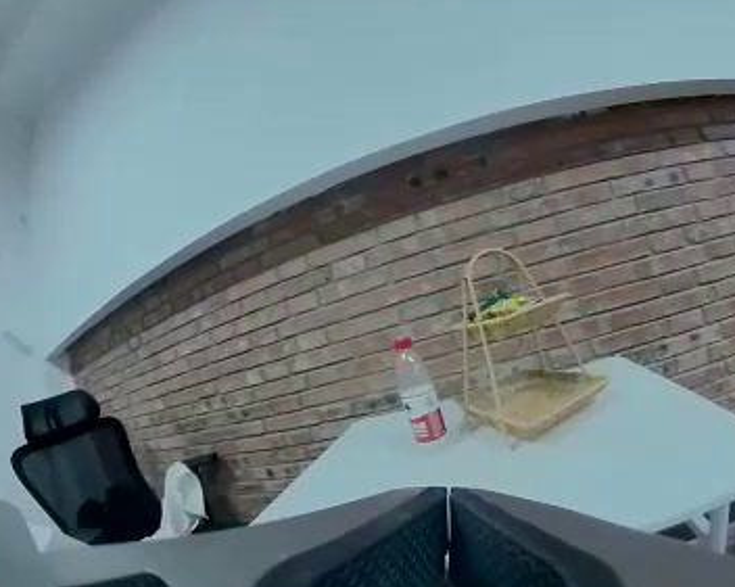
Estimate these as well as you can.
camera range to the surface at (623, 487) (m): 0.24
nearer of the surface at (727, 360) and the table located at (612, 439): table located at (612, 439)
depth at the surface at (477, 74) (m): 0.70
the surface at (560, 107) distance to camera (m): 0.66
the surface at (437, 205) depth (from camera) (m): 0.86
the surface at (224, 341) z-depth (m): 1.15
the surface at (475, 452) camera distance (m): 0.48
